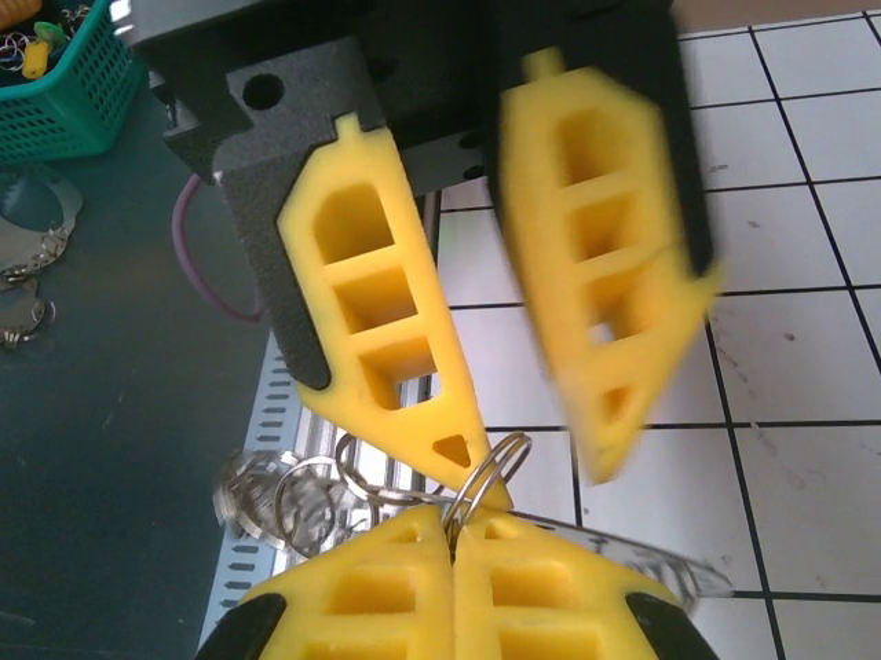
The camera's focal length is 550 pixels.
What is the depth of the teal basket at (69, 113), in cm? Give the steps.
True size ≈ 9.8 cm
Edges: (47, 73), (111, 143)
Size in the image = √((111 − 47)² + (143 − 73)²) = 95 px
Depth = focal length × true size ÷ size in the image = 550 × 9.8 ÷ 95 = 56.7 cm
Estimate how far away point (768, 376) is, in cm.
35.9
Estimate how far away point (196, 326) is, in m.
0.457
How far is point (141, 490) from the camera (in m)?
0.392
